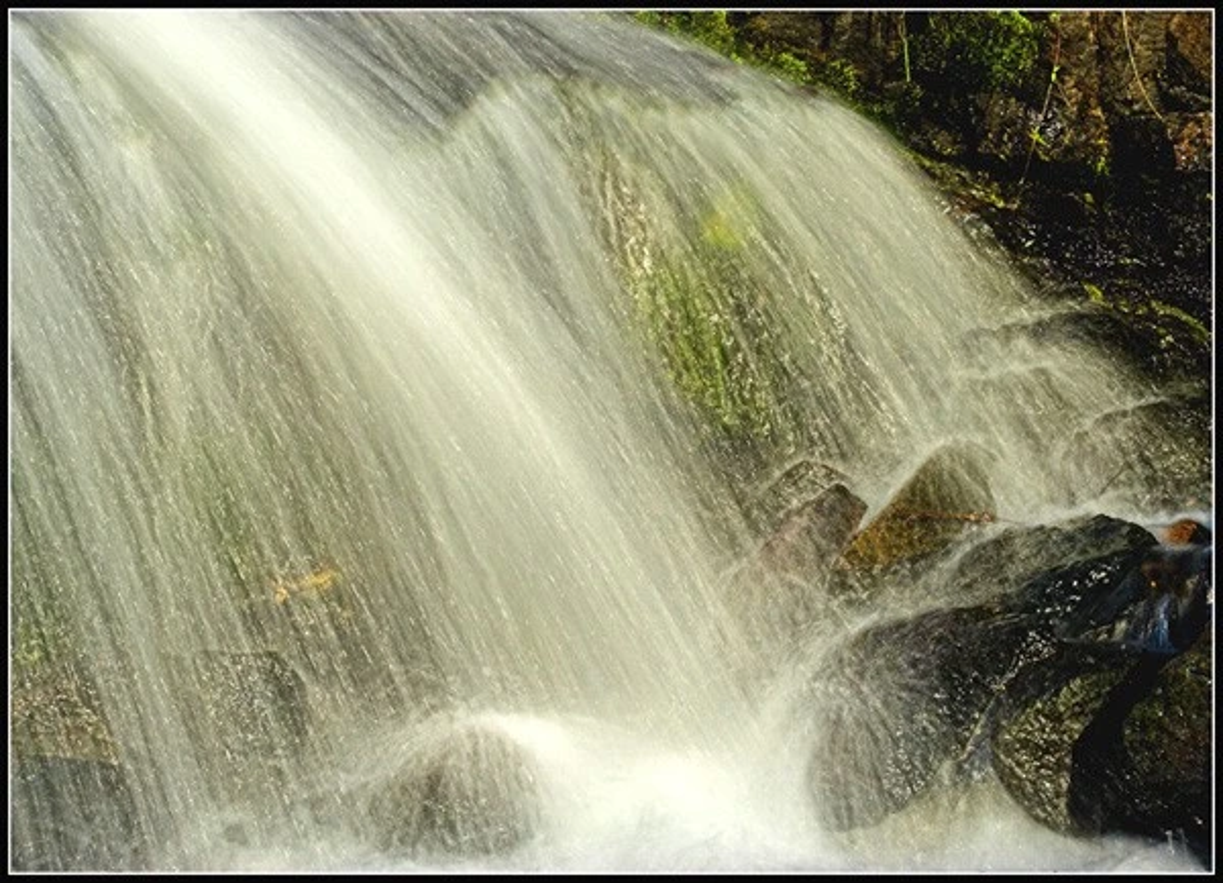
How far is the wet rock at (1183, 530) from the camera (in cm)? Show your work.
Edge pixels: (1161, 532), (1211, 532)
Actual span ≈ 22.2 cm
Span in pixels = 1211 − 1161 = 50 px
Focal length ≈ 1290 px
Depth = focal length × actual span / span in pixels = 1290 × 22.2 / 50 = 572.8 cm
